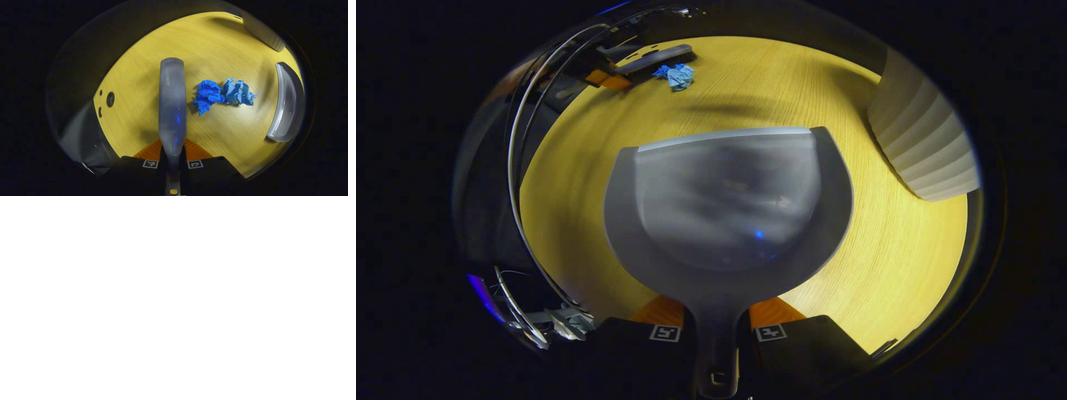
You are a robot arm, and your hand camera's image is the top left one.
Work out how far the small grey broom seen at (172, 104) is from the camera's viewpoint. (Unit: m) The camera is 0.107 m from the small grey broom seen at (172, 104).
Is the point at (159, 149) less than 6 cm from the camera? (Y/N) N.
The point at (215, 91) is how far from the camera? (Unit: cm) Roughly 11.9 cm from the viewpoint.
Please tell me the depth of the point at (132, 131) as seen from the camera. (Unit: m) Looks like 0.187 m.
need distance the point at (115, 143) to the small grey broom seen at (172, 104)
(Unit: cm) Roughly 26.4 cm.
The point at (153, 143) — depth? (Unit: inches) Approximately 4.4 in.
